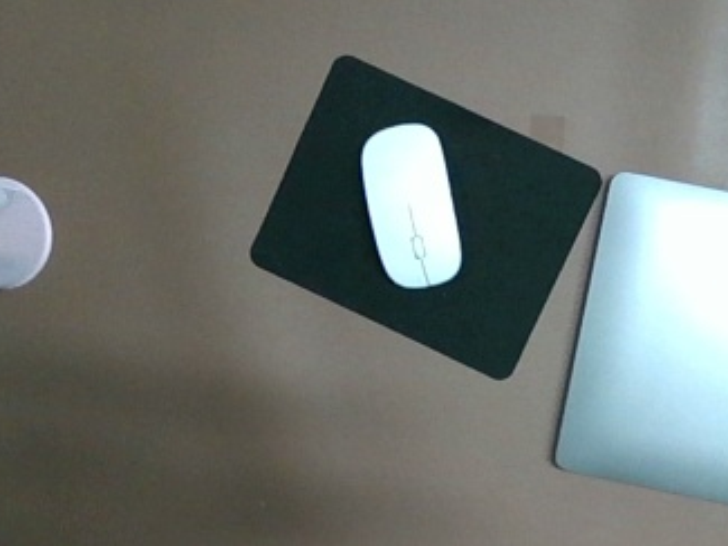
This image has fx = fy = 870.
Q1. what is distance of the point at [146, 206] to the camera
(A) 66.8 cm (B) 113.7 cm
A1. (A) 66.8 cm

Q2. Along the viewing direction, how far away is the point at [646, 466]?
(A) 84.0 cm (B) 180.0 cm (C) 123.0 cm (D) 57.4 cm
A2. (D) 57.4 cm

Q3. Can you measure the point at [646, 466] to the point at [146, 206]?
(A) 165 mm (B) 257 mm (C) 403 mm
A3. (C) 403 mm

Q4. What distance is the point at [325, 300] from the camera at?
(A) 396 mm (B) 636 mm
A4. (B) 636 mm

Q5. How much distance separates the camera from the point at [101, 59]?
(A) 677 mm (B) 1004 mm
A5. (A) 677 mm

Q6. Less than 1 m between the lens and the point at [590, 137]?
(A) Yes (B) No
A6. (A) Yes

